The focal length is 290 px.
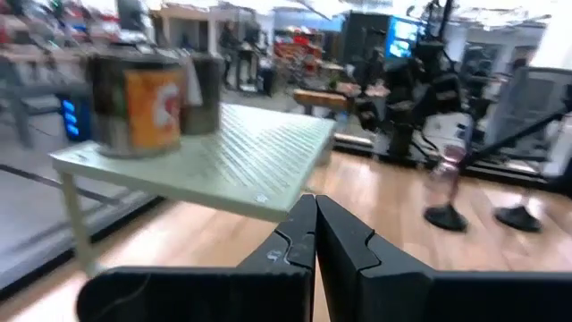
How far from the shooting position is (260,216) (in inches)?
8.13

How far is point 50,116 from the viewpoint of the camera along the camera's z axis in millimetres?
3060

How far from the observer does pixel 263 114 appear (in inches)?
19.04

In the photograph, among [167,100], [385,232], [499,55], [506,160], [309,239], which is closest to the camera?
[309,239]

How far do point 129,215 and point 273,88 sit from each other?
3.70 meters

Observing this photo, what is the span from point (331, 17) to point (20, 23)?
120.49 inches

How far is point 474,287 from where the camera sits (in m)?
0.04

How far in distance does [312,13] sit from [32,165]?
10.812ft

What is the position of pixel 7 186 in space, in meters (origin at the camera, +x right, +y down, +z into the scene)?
(-1.940, 0.162, 1.980)

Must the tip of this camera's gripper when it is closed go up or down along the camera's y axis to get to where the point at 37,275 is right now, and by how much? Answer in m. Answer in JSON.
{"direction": "down", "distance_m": 0.101}

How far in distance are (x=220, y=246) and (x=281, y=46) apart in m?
3.79

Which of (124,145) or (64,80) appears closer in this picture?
(124,145)

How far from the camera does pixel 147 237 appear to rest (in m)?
0.38

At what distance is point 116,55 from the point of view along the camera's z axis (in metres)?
0.23

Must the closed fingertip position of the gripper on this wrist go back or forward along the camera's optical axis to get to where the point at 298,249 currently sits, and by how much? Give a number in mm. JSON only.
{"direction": "back", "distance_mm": 43}

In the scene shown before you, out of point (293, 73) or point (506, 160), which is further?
point (293, 73)

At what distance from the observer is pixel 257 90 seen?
398.0cm

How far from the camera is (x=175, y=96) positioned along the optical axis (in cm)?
27.4

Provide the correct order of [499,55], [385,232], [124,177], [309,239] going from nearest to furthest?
[309,239] → [124,177] → [385,232] → [499,55]

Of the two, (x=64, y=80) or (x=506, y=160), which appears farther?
(x=64, y=80)

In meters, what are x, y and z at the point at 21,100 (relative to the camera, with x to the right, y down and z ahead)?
(-2.418, -0.566, 2.599)

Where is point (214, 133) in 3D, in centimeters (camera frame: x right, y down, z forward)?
(-9.3, -3.7, 36.2)

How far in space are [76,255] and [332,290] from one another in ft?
1.25

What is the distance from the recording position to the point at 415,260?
6.2 centimetres

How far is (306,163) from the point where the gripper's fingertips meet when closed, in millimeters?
185

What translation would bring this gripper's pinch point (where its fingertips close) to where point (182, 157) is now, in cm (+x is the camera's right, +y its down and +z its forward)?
(-11.2, -2.4, 16.9)

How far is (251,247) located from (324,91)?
1.55 metres
